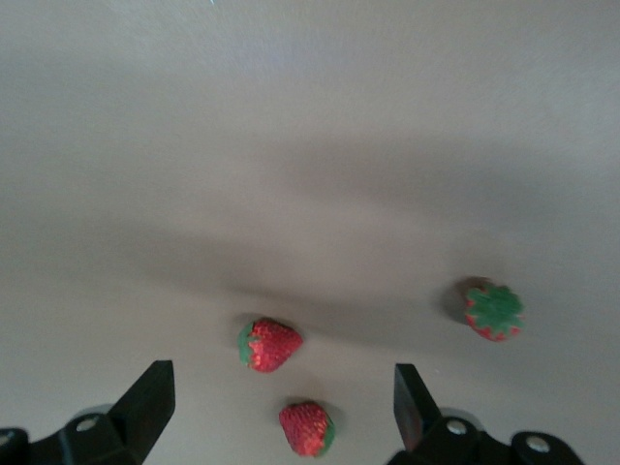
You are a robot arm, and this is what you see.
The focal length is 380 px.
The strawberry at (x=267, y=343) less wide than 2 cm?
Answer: no
